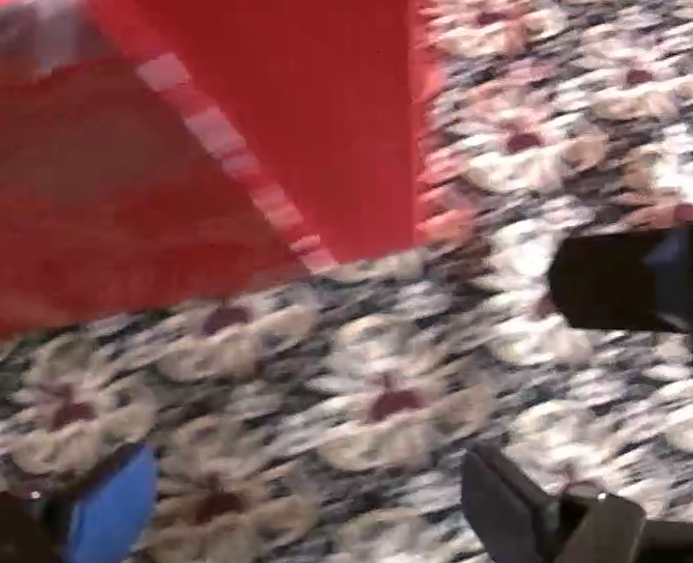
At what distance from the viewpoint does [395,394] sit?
0.586 feet

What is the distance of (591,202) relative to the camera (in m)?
0.19

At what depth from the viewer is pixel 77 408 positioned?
18.5cm

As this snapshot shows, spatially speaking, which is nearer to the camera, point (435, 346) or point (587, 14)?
point (435, 346)

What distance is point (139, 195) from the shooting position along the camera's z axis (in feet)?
0.46

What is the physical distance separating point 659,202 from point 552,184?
3.2cm

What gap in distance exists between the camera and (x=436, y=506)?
0.17 meters

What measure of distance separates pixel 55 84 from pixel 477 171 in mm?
128

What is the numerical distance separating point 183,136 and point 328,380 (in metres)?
0.08

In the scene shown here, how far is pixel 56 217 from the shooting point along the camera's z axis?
0.14 m

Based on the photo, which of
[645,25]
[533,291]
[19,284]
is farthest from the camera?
[645,25]

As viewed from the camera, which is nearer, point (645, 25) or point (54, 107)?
point (54, 107)

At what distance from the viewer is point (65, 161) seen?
124 millimetres

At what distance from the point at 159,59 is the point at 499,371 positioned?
114mm

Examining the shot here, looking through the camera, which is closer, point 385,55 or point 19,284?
point 385,55

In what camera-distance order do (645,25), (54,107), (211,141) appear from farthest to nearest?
(645,25) > (211,141) > (54,107)

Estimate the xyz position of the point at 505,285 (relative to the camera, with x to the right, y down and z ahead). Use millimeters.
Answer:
(42, 1, 187)

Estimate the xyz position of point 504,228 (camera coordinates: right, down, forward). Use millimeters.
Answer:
(43, -14, 193)

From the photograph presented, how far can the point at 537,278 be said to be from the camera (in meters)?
0.19

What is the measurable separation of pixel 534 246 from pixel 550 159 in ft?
0.09

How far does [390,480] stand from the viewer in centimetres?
17.0

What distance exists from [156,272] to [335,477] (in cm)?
6.7

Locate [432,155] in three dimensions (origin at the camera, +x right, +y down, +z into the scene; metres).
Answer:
(0.025, -0.036, 0.204)
